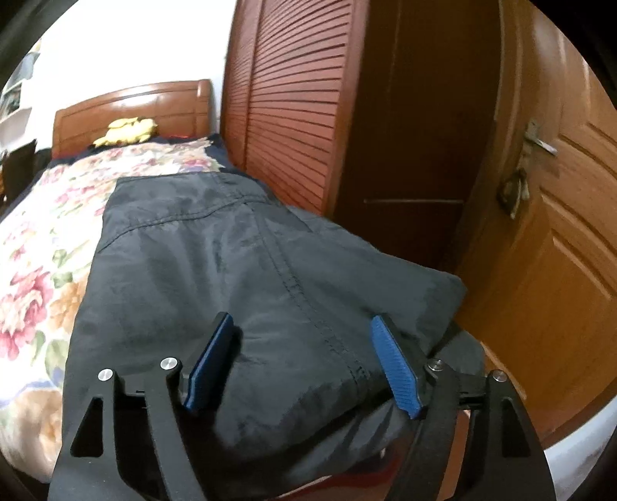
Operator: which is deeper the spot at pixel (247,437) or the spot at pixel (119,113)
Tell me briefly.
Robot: The spot at pixel (119,113) is further.
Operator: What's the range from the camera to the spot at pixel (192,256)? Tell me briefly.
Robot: Estimated at 15.3 cm.
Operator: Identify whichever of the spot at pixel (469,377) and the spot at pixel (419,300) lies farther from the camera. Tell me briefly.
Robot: Farther: the spot at pixel (419,300)
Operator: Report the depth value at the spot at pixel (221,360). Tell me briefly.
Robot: Somewhere near 8.8 cm.
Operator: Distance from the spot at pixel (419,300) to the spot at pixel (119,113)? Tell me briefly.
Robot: That's roughly 215.2 cm.
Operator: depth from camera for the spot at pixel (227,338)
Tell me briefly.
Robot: 9.7 cm or so.
